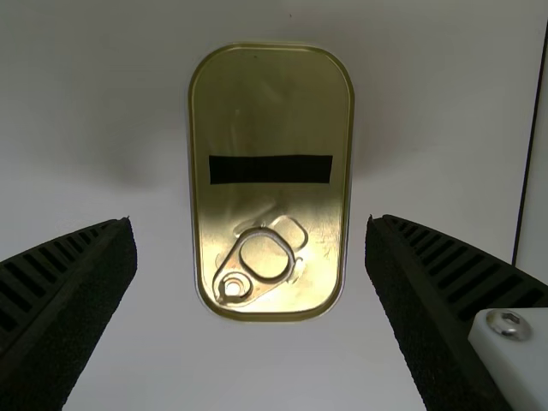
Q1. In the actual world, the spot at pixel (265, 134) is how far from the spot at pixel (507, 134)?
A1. 13.3 cm or so.

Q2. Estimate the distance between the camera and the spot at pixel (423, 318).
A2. About 7.3 cm.

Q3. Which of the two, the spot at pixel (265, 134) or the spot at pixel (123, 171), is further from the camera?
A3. The farther one is the spot at pixel (123, 171).

